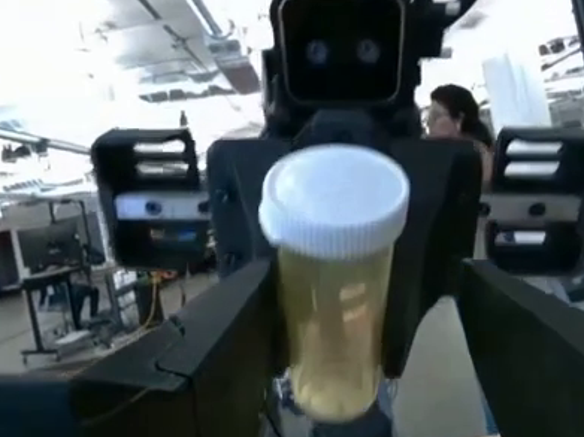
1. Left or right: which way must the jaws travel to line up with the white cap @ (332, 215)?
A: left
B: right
A
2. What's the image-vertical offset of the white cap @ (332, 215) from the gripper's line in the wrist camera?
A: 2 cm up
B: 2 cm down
A
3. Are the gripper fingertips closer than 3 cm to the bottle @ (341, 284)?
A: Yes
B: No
A
